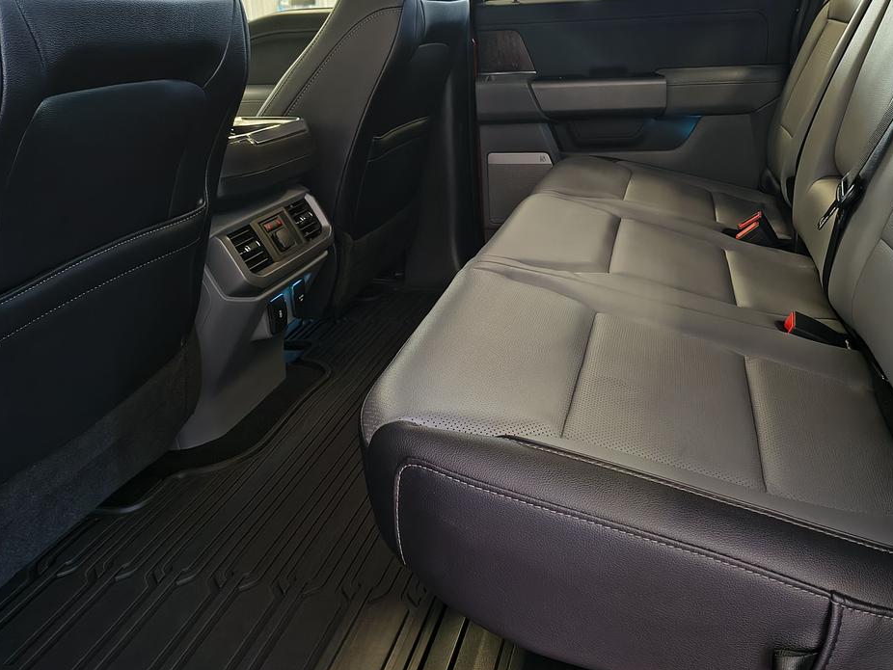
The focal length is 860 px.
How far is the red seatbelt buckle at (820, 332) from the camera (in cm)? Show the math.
Edge pixels: (782, 321), (850, 343)
Physical size: about 10.2 cm
Size in the image = sqrt((850 - 782)^2 + (343 - 321)^2) = 71 px
Depth = focal length * physical size / size in the image = 860 * 10.2 / 71 = 123.5 cm
